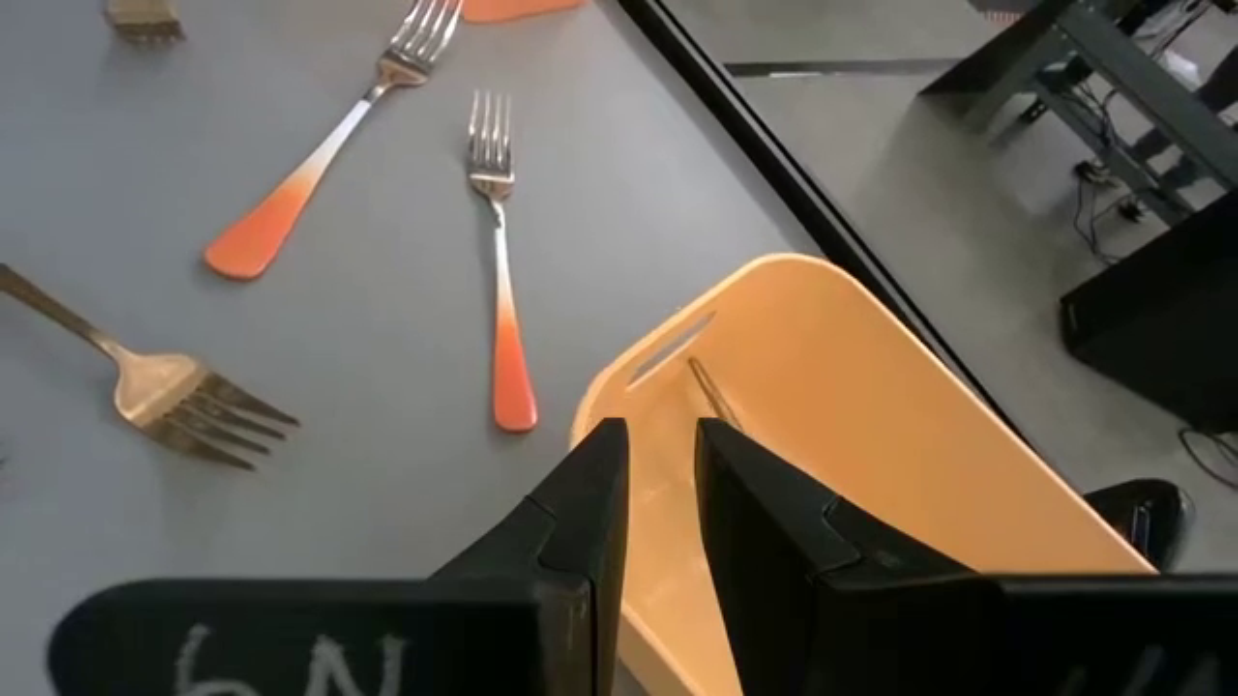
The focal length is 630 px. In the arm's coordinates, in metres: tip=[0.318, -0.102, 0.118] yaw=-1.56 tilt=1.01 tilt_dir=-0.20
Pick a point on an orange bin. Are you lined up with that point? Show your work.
Orange bin: at (840, 393)
Spot straight below the gripper: (526, 606)
Error right in the image: about 0.111 m
Error up in the image: about 0.079 m
Image right, in the arm's axes = (cos(yaw), sin(yaw)) = (cos(-1.56), sin(-1.56)) = (0.011, -1.000)
Image up, in the arm's axes = (-sin(yaw), cos(yaw)) = (1.000, 0.011)
Move = error right * image right + error up * image up = 0.111 * (0.011, -1.000) + 0.079 * (1.000, 0.011) = (0.080, -0.110) m
Target = tip + move = (0.318, -0.102) + (0.080, -0.110) = (0.398, -0.212) m
Distance to move = sqrt(0.080^2 + (-0.110)^2) = 0.136 m
Lined up (within 0.02 m)? 0.136 >= 0.02, so no
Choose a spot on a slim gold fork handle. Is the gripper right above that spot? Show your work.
Slim gold fork handle: at (113, 354)
Spot straight below the gripper: (526, 606)
Error right in the image: about -0.142 m
Error up in the image: about 0.063 m
Image right, in the arm's axes = (cos(yaw), sin(yaw)) = (cos(-1.56), sin(-1.56)) = (0.011, -1.000)
Image up, in the arm's axes = (-sin(yaw), cos(yaw)) = (1.000, 0.011)
Move = error right * image right + error up * image up = -0.142 * (0.011, -1.000) + 0.063 * (1.000, 0.011) = (0.061, 0.143) m
Target = tip + move = (0.318, -0.102) + (0.061, 0.143) = (0.379, 0.041) m
Distance to move = sqrt(0.061^2 + 0.143^2) = 0.155 m
Lined up (within 0.02 m)? 0.155 >= 0.02, so no
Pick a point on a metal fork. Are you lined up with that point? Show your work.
Metal fork: at (492, 174)
Spot straight below the gripper: (526, 606)
Error right in the image: about -0.035 m
Error up in the image: about 0.190 m
Image right, in the arm's axes = (cos(yaw), sin(yaw)) = (cos(-1.56), sin(-1.56)) = (0.011, -1.000)
Image up, in the arm's axes = (-sin(yaw), cos(yaw)) = (1.000, 0.011)
Move = error right * image right + error up * image up = -0.035 * (0.011, -1.000) + 0.190 * (1.000, 0.011) = (0.190, 0.037) m
Target = tip + move = (0.318, -0.102) + (0.190, 0.037) = (0.508, -0.065) m
Distance to move = sqrt(0.190^2 + 0.037^2) = 0.194 m
Lined up (within 0.02 m)? 0.194 >= 0.02, so no
